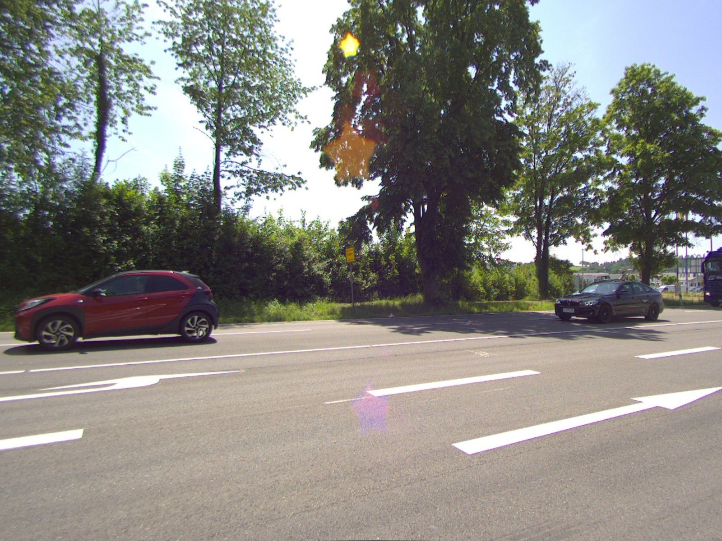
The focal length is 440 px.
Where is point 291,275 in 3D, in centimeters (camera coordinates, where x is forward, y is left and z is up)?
(2182, 340, -24)

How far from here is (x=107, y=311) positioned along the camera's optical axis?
8855 mm

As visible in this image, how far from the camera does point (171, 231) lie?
19.7 m

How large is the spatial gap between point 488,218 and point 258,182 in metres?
18.5

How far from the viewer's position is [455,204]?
22.8 meters

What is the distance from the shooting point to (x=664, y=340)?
10164 mm

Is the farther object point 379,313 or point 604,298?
point 379,313

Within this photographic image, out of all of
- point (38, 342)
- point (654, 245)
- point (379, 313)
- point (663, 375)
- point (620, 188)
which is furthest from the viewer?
point (654, 245)

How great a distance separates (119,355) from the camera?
784 centimetres

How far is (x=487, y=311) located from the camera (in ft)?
66.1

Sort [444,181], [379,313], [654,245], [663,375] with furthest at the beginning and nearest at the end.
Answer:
[654,245]
[444,181]
[379,313]
[663,375]

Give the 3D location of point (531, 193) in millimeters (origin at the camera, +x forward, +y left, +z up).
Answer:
(36547, -14197, 6159)

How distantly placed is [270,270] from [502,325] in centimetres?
1228

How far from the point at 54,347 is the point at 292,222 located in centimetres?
1712

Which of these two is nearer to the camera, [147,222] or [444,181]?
[147,222]

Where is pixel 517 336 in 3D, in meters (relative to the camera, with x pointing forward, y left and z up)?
(10.52, -3.75, -1.53)

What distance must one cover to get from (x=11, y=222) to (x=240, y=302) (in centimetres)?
1262

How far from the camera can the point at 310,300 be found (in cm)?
2168

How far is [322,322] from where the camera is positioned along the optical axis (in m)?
14.4

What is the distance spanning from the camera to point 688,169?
29.9 m

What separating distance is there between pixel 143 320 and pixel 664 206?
4160cm

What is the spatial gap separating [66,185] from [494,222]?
25288mm
